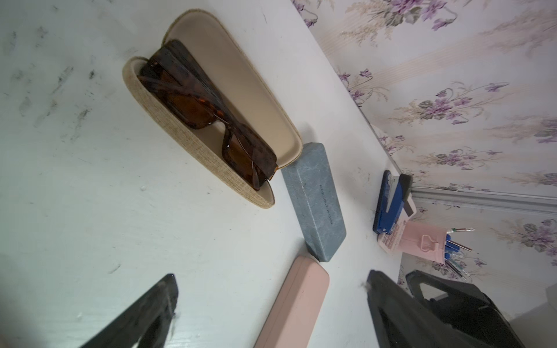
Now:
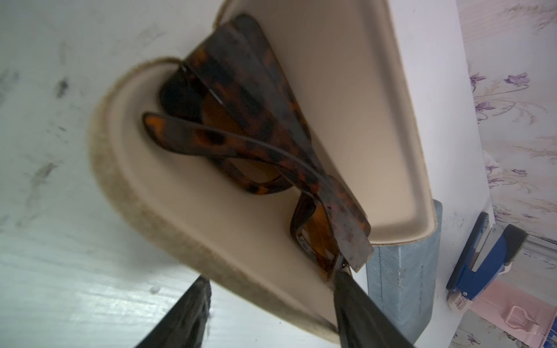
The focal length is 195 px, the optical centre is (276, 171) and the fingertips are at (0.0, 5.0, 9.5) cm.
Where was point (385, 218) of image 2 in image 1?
[282, 151]
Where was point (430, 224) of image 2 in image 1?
[298, 141]
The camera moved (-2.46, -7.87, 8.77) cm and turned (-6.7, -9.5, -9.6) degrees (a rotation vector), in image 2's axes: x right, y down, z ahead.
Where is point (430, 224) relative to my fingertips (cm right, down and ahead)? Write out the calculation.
In image 1: (298, 141)
Lens distortion: small
Corrected for the turn = (298, 141) rotated by (6.7, 9.5, 9.6) degrees = (340, 123)
Shift in y = 123 - 224 = -101 px
Pixels from centre = 123 - 171 = -48 px
Depth = (focal length * move down - pixels from centre * move ahead) / shift = (195 * (-7.87) - (-48) * 8.77) / (-101) = (-1534.65 - (-420.96)) / (-101) = -1113.69 / (-101) = 11.0 cm
Right of the camera ≈ 8.7 cm
Down from the camera ≈ 2.8 cm
Offset = (right, down, depth) - fingertips = (8.7, 2.8, 11.0) - (0.0, 5.0, 9.5) = (8.7, -2.2, 1.5) cm
Between the fingers? no
